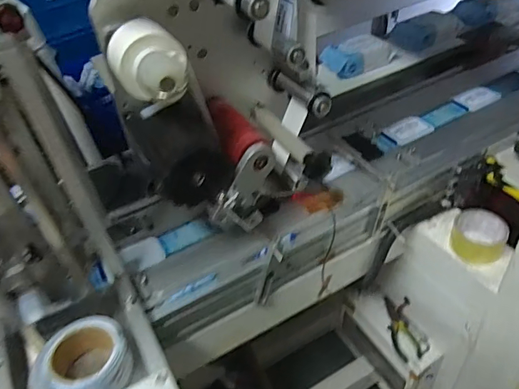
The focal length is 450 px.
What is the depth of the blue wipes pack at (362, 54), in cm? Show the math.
Opposite edges: (325, 67), (391, 44)
True size ≈ 18.2 cm
Apparent size = sqrt((391 - 325)^2 + (67 - 44)^2) = 70 px
Distance from the camera = focal length * true size / apparent size = 450 * 18.2 / 70 = 117.0 cm
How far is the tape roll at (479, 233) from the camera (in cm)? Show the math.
Opposite edges: (449, 237), (508, 237)
True size ≈ 10.5 cm
Apparent size = 508 - 449 = 59 px
Distance from the camera = focal length * true size / apparent size = 450 * 10.5 / 59 = 80.1 cm
